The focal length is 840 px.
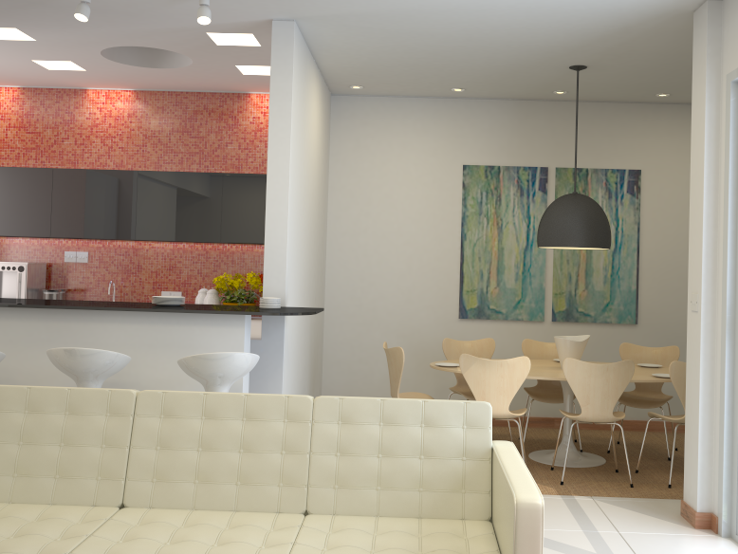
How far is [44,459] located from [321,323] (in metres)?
4.42

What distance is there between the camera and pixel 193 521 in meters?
3.50

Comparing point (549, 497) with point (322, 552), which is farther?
point (549, 497)

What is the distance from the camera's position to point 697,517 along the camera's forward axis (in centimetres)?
499

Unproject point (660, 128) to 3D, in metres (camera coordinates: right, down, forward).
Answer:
(2.85, -1.45, 8.06)

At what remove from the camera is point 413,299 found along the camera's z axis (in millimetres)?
8213

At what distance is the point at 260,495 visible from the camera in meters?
3.62

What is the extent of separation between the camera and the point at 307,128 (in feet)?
21.6

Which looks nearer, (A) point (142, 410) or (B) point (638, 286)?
(A) point (142, 410)

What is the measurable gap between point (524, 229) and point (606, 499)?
10.5 ft

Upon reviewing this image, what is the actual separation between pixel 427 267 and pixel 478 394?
7.66 ft

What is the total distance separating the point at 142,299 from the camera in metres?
8.36

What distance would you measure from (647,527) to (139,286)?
5348 millimetres

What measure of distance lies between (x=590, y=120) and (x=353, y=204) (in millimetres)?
2463

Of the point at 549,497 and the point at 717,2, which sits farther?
the point at 549,497

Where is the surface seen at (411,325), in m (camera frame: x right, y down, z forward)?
(0.41, 0.48, 8.22)

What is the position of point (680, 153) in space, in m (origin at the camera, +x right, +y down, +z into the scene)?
(3.04, -1.21, 8.05)

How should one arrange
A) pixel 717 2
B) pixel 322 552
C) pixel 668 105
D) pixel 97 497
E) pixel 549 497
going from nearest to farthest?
pixel 322 552, pixel 97 497, pixel 717 2, pixel 549 497, pixel 668 105

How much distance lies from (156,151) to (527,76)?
3694mm

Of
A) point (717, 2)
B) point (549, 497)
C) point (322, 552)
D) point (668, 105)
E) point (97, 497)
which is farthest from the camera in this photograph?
point (668, 105)

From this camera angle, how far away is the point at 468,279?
816 centimetres

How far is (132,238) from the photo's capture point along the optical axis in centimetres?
801

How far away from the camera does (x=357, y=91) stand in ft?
26.5
